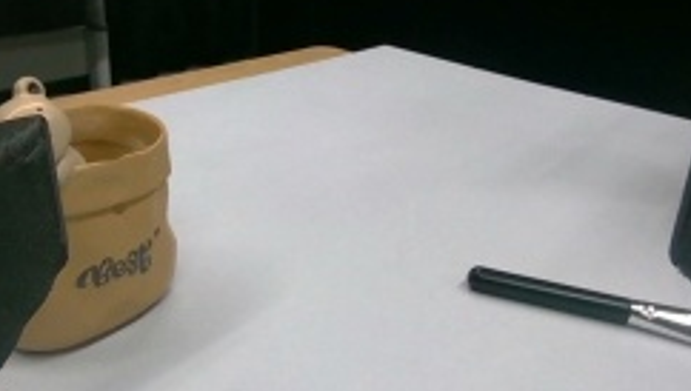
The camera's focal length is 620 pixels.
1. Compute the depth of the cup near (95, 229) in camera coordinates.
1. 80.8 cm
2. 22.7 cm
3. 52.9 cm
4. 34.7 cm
2.
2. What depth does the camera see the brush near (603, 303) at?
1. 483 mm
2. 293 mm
2.
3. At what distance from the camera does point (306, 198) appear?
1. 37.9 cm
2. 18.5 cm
1.
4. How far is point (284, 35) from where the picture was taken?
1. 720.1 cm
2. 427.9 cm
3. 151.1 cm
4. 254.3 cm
3.
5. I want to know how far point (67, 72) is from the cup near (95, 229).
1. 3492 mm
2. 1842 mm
2.
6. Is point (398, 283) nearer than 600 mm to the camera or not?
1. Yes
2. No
1.
